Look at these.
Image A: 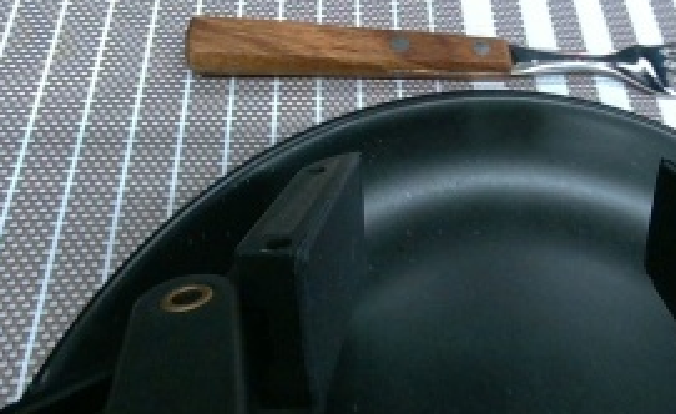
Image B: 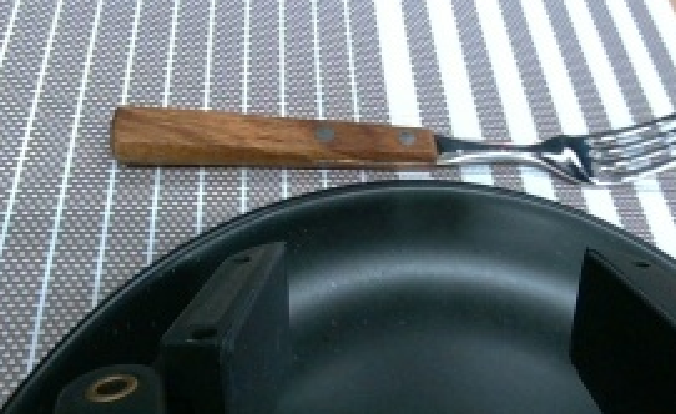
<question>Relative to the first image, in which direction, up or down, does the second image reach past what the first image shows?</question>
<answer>Up</answer>
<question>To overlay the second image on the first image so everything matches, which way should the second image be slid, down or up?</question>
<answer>Up</answer>
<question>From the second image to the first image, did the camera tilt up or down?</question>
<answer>Down</answer>
